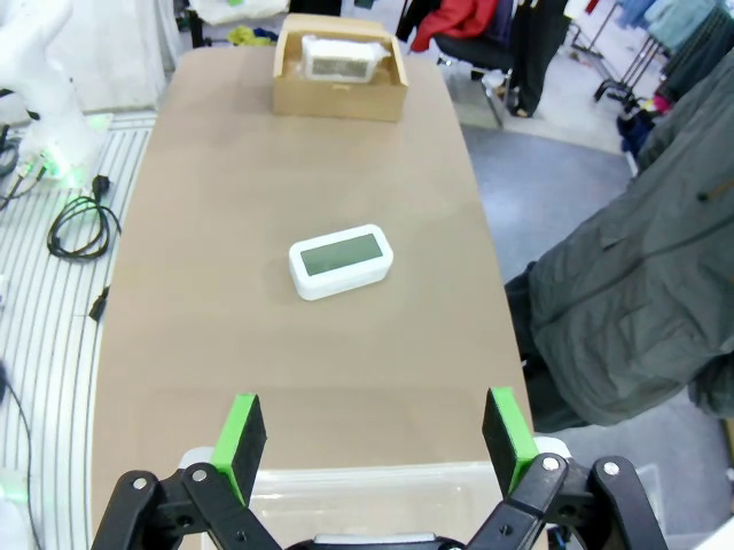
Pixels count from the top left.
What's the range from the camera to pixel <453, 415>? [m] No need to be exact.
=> Estimated at 0.53 m.
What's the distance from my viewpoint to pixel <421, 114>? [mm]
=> I'd say 800 mm.
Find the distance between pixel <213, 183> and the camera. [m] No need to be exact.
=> Close to 0.63 m.
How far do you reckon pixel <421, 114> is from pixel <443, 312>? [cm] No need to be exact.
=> approx 44 cm
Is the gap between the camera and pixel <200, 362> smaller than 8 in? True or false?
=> False.
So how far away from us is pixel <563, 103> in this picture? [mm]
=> 2544 mm, roughly.
